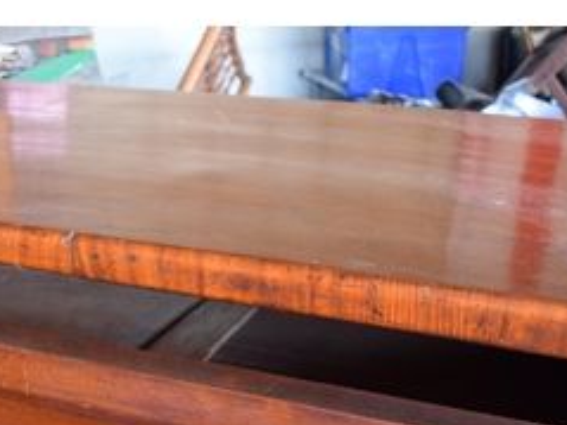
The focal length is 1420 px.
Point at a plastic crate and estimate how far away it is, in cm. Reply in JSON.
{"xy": [395, 58], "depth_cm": 434.6}
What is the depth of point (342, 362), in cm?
141.3
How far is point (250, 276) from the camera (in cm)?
120.6
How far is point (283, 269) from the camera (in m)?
1.20
